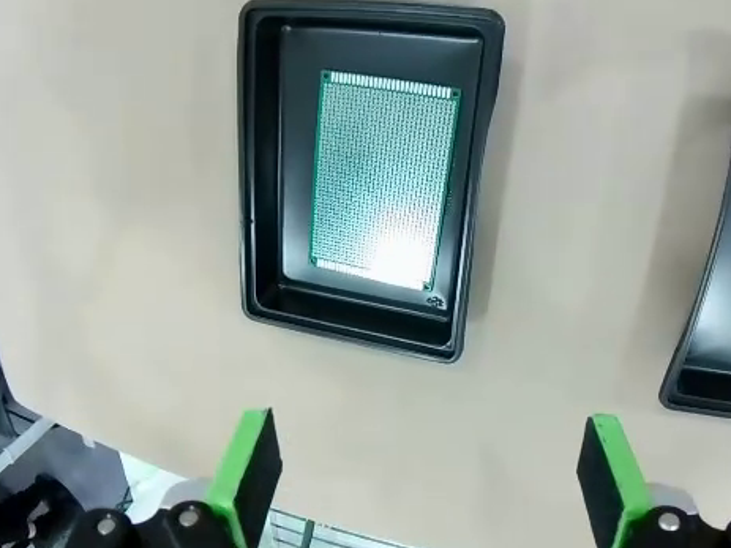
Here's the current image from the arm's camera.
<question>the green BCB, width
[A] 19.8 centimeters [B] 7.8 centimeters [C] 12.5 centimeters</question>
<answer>B</answer>
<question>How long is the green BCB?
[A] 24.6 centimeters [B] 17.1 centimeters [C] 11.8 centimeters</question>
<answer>C</answer>
